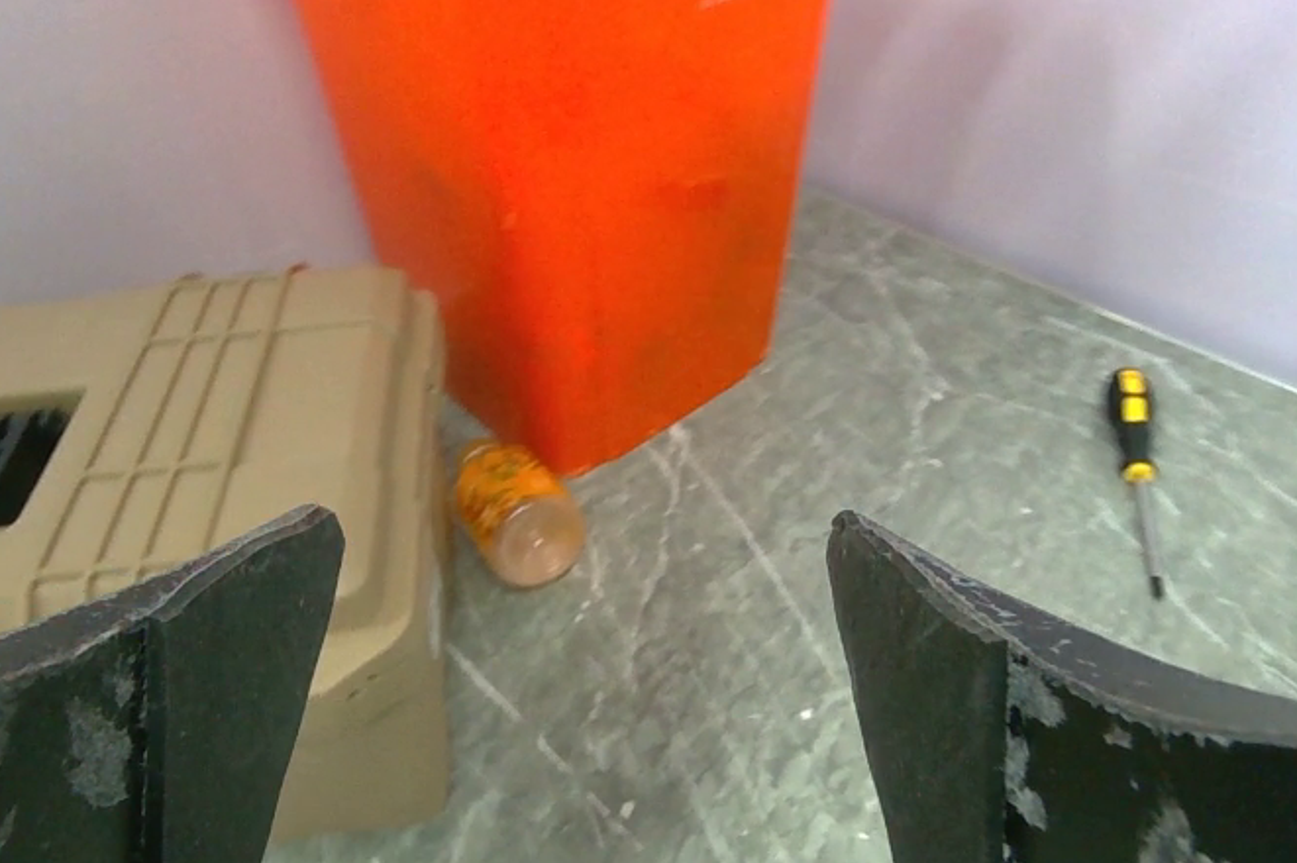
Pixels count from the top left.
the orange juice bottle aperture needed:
62 millimetres.
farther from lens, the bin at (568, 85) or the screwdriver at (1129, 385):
The screwdriver.
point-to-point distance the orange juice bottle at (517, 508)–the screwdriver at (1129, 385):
456 millimetres.
